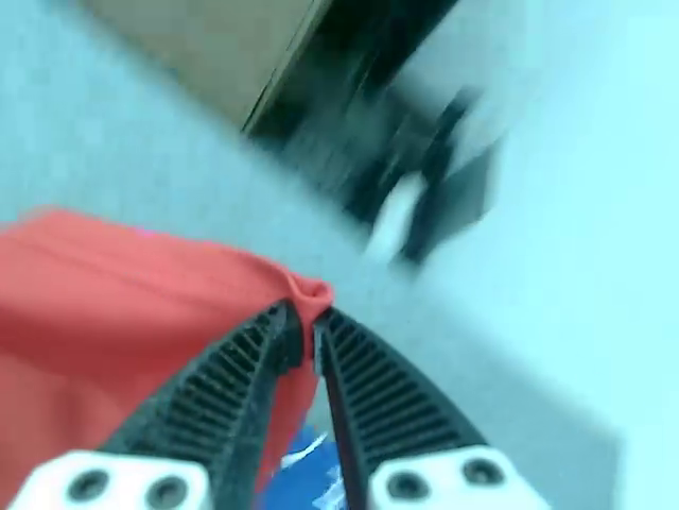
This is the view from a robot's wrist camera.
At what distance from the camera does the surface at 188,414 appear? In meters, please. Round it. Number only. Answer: 0.09
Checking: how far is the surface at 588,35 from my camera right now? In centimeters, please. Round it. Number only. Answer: 110
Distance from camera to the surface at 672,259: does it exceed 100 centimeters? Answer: No.
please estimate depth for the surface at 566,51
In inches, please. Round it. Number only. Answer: 45
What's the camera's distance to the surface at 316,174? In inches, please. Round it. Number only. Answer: 53
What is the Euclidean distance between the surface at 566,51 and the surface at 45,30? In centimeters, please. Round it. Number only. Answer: 113
